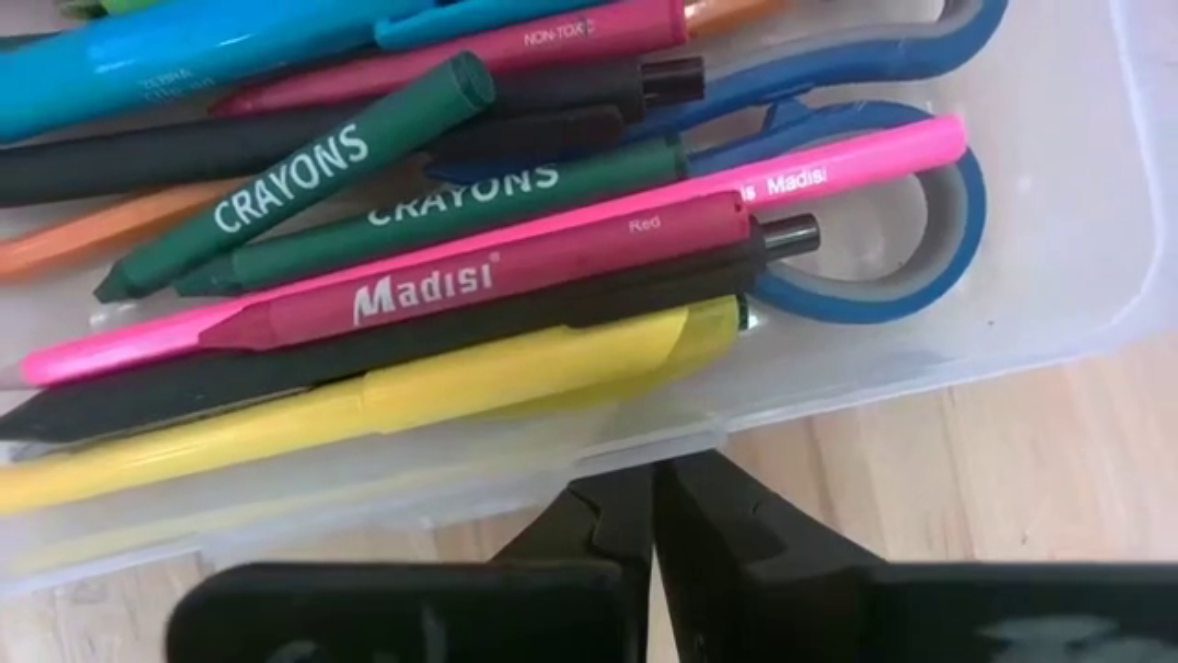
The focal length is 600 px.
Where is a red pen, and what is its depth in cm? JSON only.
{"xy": [639, 238], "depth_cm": 8.1}
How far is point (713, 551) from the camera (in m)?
0.07
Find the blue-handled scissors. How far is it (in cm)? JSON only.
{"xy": [906, 52], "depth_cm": 9.2}
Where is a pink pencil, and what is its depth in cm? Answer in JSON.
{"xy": [840, 166], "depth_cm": 8.5}
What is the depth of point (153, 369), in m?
0.09
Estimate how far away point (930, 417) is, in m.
0.12
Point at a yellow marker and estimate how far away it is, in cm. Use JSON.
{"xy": [562, 360], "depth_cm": 8.3}
